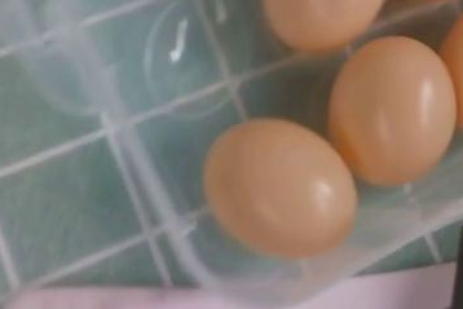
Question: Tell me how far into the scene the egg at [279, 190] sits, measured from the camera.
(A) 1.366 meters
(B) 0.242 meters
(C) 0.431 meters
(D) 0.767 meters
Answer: B

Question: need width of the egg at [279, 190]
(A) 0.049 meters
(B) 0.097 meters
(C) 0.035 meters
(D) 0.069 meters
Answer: A

